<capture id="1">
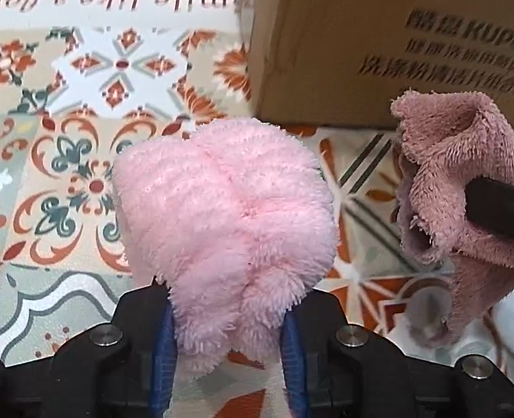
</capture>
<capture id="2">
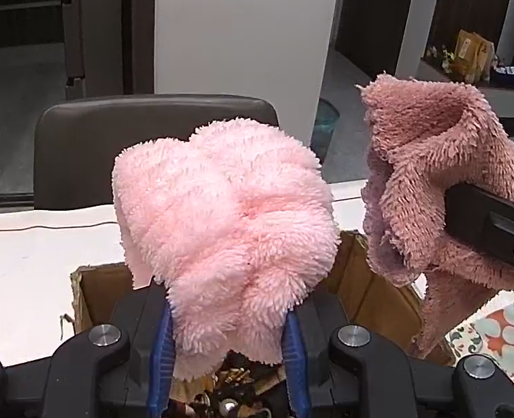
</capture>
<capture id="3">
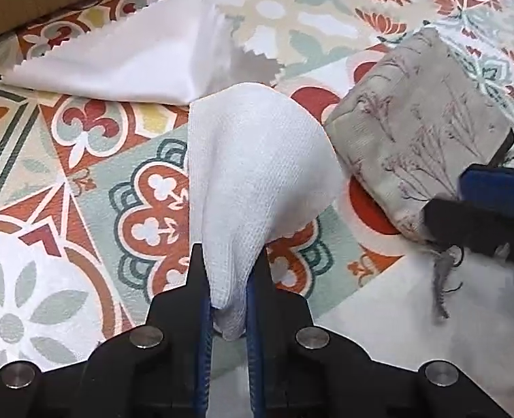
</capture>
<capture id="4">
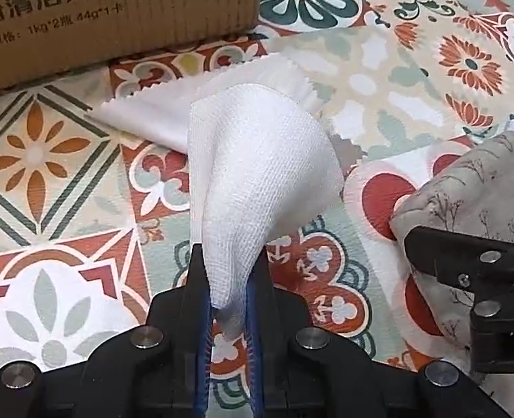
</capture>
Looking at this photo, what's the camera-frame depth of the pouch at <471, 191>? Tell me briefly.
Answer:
About 0.163 m.
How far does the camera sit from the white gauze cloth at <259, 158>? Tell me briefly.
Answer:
Depth: 0.116 m.
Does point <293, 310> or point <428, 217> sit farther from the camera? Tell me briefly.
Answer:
I'd go with point <428, 217>.
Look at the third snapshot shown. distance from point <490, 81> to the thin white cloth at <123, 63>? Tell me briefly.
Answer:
0.212 m
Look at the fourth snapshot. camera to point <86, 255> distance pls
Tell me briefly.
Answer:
Its depth is about 0.167 m.
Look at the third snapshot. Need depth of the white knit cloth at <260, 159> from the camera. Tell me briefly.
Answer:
Maybe 0.116 m.
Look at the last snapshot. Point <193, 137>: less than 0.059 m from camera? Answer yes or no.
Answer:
no
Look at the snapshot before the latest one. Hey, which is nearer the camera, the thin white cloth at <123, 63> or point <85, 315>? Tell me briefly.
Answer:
point <85, 315>
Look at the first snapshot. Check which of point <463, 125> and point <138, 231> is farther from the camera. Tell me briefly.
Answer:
Point <463, 125>.
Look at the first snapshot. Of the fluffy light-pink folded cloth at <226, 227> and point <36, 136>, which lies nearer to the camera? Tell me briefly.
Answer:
The fluffy light-pink folded cloth at <226, 227> is closest.
